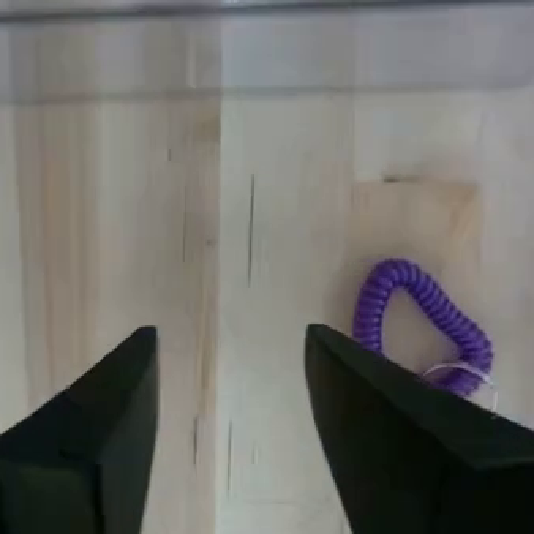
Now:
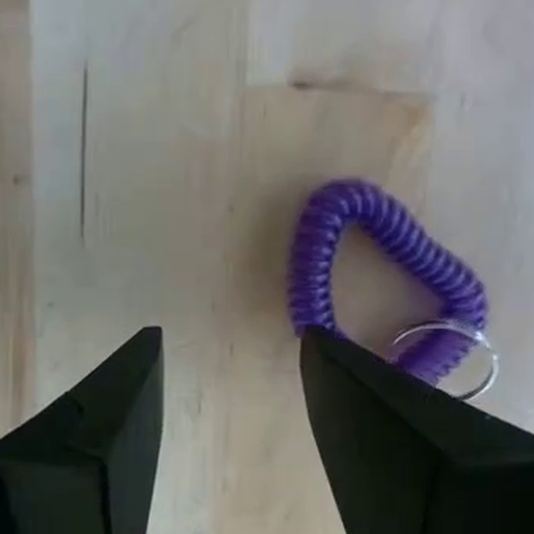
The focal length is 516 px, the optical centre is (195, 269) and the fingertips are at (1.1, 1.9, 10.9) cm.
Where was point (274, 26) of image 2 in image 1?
[371, 143]
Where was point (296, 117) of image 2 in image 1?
[387, 202]
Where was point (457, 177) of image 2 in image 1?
[500, 239]
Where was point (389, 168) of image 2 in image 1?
[451, 234]
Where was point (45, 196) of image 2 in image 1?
[225, 253]
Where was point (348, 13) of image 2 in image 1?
[419, 133]
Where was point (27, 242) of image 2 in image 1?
[214, 282]
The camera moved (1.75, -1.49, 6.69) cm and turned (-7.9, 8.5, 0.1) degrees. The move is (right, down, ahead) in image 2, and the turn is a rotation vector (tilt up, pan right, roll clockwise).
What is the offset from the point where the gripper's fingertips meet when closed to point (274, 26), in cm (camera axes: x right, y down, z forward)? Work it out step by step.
In image 1: (371, 143)
Lens distortion: small
Without the rotation = (371, 143) rotated by (7.9, -8.5, -0.1) degrees = (294, 71)
Disparity in y = 71 - 26 = 45 px
Pixels from centre = 71 - 269 = -198 px
Depth = (focal length · move down - pixels from centre · move ahead) / disparity = (516 · (-1.49) - (-198) · 6.69) / 45 = (-768.84 - (-1324.62)) / 45 = 555.78 / 45 = 12.4 cm
Right of the camera = (x - centre x) · depth / focal length = (274 - 195) · 12.4 / 516 = 1.9 cm
Down from the camera = (y - centre y) · depth / focal length = (26 - 269) · 12.4 / 516 = -5.8 cm
Offset = (right, down, depth) - fingertips = (1.9, -5.8, 12.4) - (1.1, 1.9, 10.9) = (0.8, -7.7, 1.5) cm
Is that point where the fingertips would close? no
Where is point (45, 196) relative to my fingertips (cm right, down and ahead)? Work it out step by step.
In image 1: (225, 253)
Lens distortion: small
Without the rotation = (225, 253) rotated by (7.9, -8.5, -0.1) degrees = (148, 181)
Disparity in x = 148 - 45 = 103 px
Pixels from centre = 148 - 195 = -47 px
Depth = (focal length · move right - pixels from centre · move ahead) / disparity = (516 · 1.75 - (-47) · 6.69) / 103 = (903 - (-314.43)) / 103 = 1217.43 / 103 = 11.8 cm
Right of the camera = (x - centre x) · depth / focal length = (45 - 195) · 11.8 / 516 = -3.4 cm
Down from the camera = (y - centre y) · depth / focal length = (196 - 269) · 11.8 / 516 = -1.7 cm
Offset = (right, down, depth) - fingertips = (-3.4, -1.7, 11.8) - (1.1, 1.9, 10.9) = (-4.5, -3.6, 0.9) cm
Is that point where the fingertips would close? no
